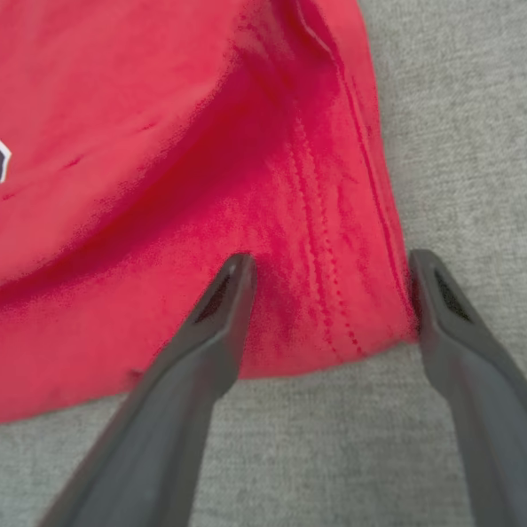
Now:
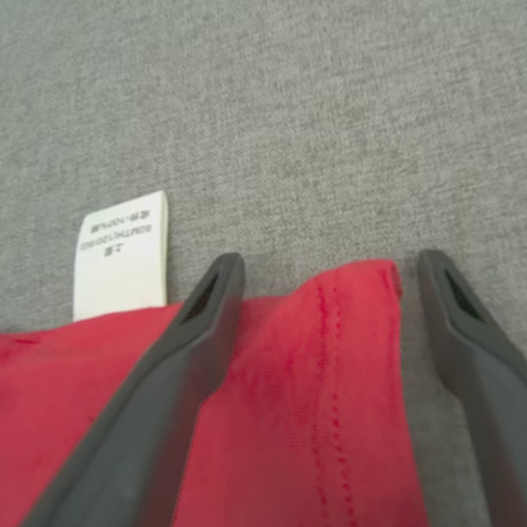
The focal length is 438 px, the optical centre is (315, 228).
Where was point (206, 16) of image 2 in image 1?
out of view
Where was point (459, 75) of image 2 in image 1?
out of view
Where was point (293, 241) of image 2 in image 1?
out of view
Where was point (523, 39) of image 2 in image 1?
out of view
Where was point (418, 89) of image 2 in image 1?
out of view
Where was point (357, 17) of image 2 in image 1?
out of view
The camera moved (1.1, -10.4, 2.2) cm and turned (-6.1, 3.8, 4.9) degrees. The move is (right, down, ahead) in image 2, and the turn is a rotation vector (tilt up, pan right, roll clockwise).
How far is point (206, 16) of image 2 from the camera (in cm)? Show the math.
In image 1: out of view, so can't triangulate
Estimated depth ≈ 13.6 cm
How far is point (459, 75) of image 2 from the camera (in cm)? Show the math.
In image 1: out of view, so can't triangulate
Estimated depth ≈ 10.6 cm
